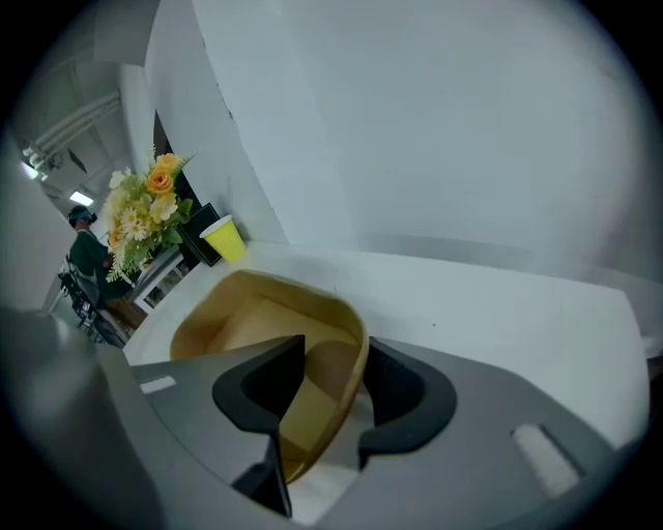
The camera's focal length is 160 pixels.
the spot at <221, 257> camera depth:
33 cm.
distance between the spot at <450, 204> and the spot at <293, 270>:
31 cm.
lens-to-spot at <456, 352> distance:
10 cm.
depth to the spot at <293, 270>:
22 cm.
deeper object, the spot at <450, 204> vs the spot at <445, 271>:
The spot at <450, 204>.
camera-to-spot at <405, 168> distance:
25 cm.
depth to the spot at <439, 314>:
12 cm.
